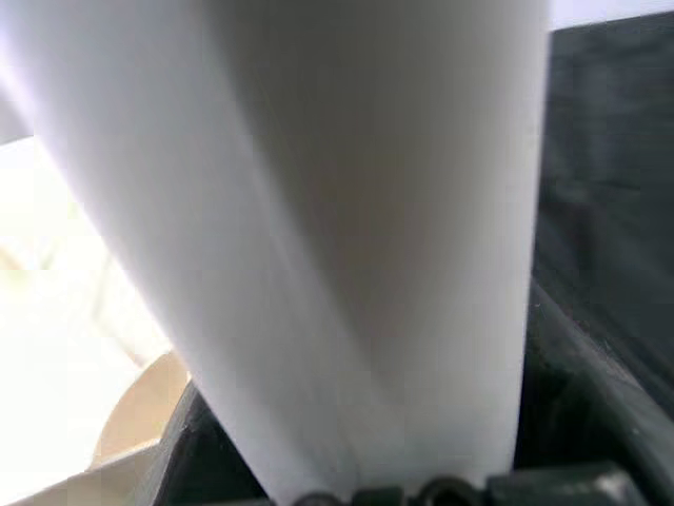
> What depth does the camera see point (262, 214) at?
4.9 centimeters
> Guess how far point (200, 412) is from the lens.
6.6 centimeters
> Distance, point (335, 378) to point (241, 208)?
2.7 centimeters
